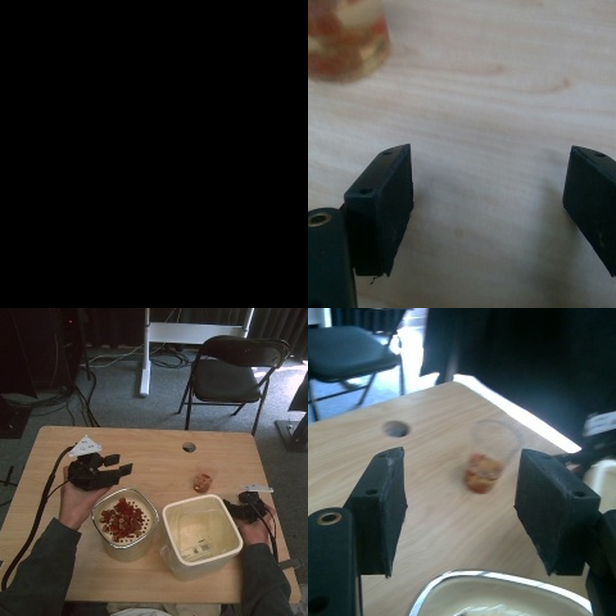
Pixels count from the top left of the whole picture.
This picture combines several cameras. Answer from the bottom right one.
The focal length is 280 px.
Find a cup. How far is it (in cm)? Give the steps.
Location: (484, 467)
Edges: (471, 444), (504, 466)
Apparent span = sqrt((504 - 471)^2 + (466 - 444)^2) = 40 px
Physical span ≈ 5.7 cm
Distance from the camera = focal length * physical span / apparent span = 280 * 5.7 / 40 = 39.9 cm
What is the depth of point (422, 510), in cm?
38.2
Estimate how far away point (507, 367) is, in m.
1.481
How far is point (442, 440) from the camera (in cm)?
49.9
